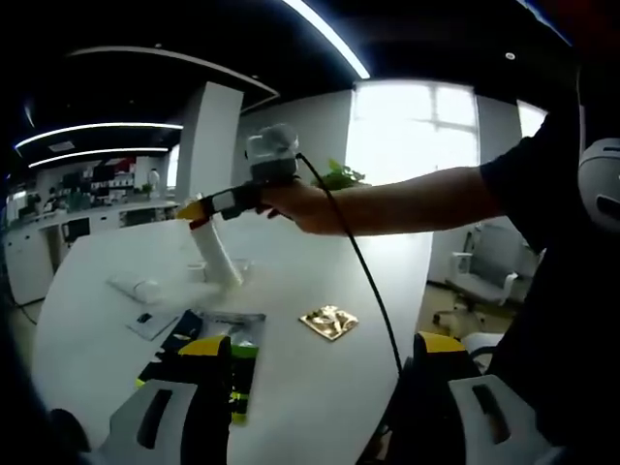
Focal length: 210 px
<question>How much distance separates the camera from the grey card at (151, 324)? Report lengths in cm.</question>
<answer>19</answer>
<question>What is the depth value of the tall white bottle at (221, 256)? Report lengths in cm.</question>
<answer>29</answer>
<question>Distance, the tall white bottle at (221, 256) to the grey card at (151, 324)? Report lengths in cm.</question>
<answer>15</answer>
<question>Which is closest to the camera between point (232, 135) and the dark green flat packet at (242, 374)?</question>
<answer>dark green flat packet at (242, 374)</answer>
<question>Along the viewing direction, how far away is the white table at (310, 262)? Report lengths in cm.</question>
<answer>51</answer>
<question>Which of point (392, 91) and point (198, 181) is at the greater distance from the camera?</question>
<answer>point (198, 181)</answer>
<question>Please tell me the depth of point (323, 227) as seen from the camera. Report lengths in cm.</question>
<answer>26</answer>
